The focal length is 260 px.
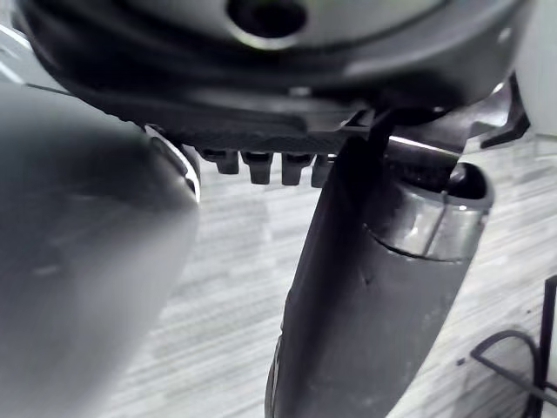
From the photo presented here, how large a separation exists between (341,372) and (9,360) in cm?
13.1

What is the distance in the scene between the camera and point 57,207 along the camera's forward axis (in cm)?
12.0

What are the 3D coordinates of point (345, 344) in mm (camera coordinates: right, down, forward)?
(13, 28, 60)

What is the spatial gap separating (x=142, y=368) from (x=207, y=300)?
233mm

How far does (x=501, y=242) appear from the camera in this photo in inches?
41.70

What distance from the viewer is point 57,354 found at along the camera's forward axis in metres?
0.118

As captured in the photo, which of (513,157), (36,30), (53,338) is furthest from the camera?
(513,157)

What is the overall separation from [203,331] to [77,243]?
65.4 centimetres

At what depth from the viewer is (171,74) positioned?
0.149ft

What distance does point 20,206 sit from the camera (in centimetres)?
11.1

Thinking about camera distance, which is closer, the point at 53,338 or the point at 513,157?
the point at 53,338

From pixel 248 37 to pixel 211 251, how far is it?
25.97 inches

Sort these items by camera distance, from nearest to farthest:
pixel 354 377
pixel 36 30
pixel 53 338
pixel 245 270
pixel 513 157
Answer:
pixel 36 30 → pixel 354 377 → pixel 53 338 → pixel 245 270 → pixel 513 157

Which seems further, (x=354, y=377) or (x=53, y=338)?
(x=53, y=338)

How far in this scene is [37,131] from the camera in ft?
0.417

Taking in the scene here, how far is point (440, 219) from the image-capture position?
4.8 cm

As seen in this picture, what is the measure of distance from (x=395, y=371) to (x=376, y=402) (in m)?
0.012

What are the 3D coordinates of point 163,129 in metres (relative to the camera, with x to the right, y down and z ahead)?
(-0.031, -0.023, 0.064)

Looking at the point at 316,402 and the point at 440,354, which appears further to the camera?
the point at 440,354

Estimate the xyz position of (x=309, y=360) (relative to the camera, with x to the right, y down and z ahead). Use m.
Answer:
(0.005, 0.035, 0.066)

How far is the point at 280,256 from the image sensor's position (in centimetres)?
73.4

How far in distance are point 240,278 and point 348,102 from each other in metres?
0.693

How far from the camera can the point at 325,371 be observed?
6.4cm
